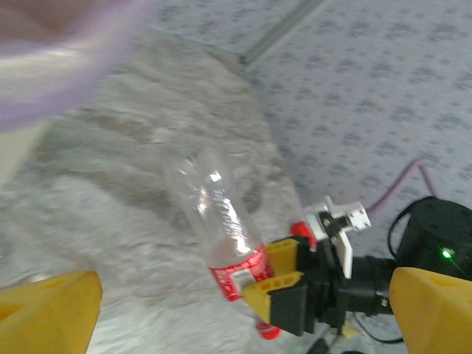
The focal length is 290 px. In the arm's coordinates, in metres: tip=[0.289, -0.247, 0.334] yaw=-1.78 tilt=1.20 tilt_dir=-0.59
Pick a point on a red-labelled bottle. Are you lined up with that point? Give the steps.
Red-labelled bottle: at (221, 221)
Going straight down, the gripper lands at: (21, 343)
Offset right in the image ≈ 0.093 m
Offset up in the image ≈ 0.098 m
Image right, in the arm's axes = (cos(yaw), sin(yaw)) = (cos(-1.78), sin(-1.78)) = (-0.208, -0.978)
Image up, in the arm's axes = (-sin(yaw), cos(yaw)) = (0.978, -0.208)
Move = offset right × image right + offset up × image up = 0.093 × (-0.208, -0.978) + 0.098 × (0.978, -0.208) = (0.076, -0.111) m
Goal = tip + move = (0.289, -0.247) + (0.076, -0.111) = (0.365, -0.358) m
Length of the move = √(0.076² + (-0.111)²) = 0.135 m
Lined up (within 0.02 m)? 0.135 ≥ 0.02, so no
